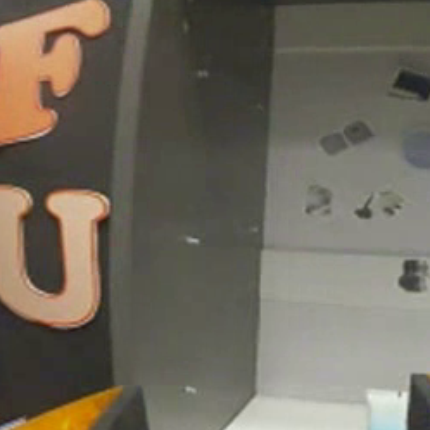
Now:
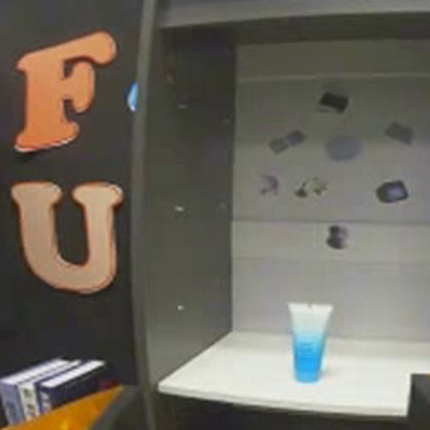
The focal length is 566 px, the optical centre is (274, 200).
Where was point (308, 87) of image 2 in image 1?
[377, 63]
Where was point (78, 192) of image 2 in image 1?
[53, 201]
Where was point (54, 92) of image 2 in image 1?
[30, 72]
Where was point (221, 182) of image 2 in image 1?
[250, 195]
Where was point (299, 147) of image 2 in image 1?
[363, 148]
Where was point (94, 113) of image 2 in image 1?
[77, 97]
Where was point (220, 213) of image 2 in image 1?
[247, 239]
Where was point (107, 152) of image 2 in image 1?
[91, 147]
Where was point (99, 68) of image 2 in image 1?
[87, 40]
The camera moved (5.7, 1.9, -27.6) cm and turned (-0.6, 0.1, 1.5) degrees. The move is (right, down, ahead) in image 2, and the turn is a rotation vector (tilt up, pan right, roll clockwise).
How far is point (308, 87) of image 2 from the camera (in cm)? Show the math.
In image 1: (377, 63)
Lens distortion: too large to triangulate
Depth: about 92.4 cm
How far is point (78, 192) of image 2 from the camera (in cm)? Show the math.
In image 1: (53, 201)
Lens distortion: too large to triangulate
Depth: about 118.0 cm
